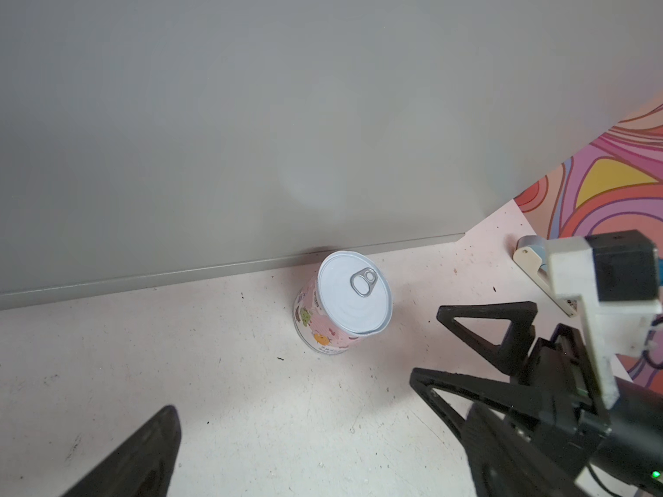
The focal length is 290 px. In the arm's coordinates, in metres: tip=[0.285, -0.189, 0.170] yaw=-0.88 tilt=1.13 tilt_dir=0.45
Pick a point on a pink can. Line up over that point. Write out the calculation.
Pink can: at (342, 304)
Going straight down, the gripper lands at: (221, 453)
Error right in the image ≈ 0.069 m
Error up in the image ≈ 0.096 m
Image right, in the arm's axes = (cos(yaw), sin(yaw)) = (cos(-0.88), sin(-0.88)) = (0.637, -0.771)
Image up, in the arm's axes = (-sin(yaw), cos(yaw)) = (0.771, 0.637)
Move = error right × image right + error up × image up = 0.069 × (0.637, -0.771) + 0.096 × (0.771, 0.637) = (0.118, 0.008) m
Target = tip + move = (0.285, -0.189) + (0.118, 0.008) = (0.403, -0.181) m
Distance to move = √(0.118² + 0.008²) = 0.118 m
Lined up before moving (within 0.02 m)? 0.118 ≥ 0.02, so no
